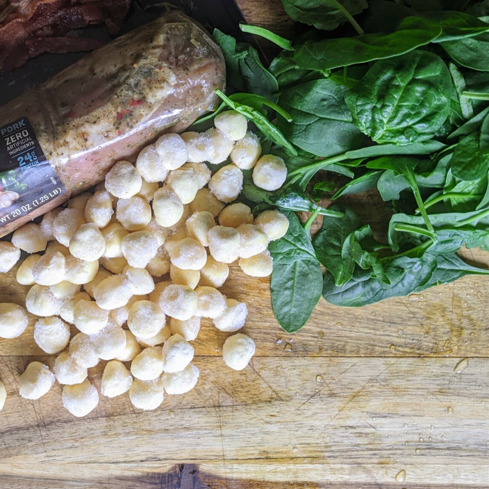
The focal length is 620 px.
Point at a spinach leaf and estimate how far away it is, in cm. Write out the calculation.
Pixel: (293, 276)
Opposite edges: (293, 214), (293, 331)
Span in the image = 331 - 214 = 117 px
Real span ~ 8.0 cm
Depth = focal length * real span / span in the image = 620 * 8.0 / 117 = 42.4 cm
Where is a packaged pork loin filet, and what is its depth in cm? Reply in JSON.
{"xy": [23, 154], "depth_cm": 37.0}
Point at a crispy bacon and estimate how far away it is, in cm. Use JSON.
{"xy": [57, 7], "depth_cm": 42.5}
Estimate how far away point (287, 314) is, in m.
0.425
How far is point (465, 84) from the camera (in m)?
0.378
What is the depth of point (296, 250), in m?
0.420
